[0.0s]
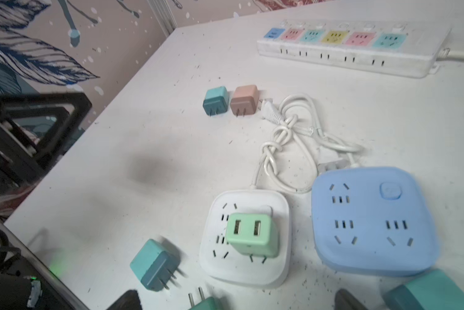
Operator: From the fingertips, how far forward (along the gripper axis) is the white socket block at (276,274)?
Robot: 3.0 inches
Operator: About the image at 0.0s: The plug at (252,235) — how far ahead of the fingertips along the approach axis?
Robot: 2.9 inches
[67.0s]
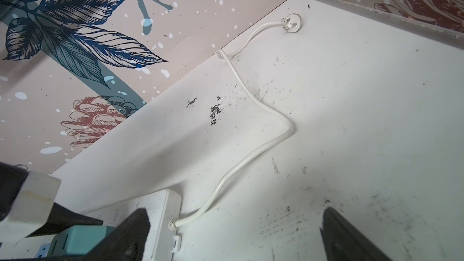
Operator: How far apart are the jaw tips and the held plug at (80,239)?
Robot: 7.5 inches
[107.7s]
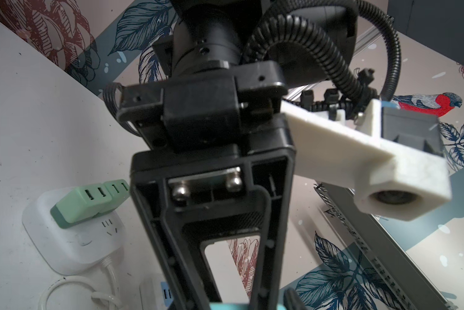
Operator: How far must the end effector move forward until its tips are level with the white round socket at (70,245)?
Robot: 4.7 inches
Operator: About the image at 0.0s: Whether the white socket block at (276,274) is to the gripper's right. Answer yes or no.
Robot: yes
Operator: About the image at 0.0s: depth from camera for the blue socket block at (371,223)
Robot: 7.5 inches
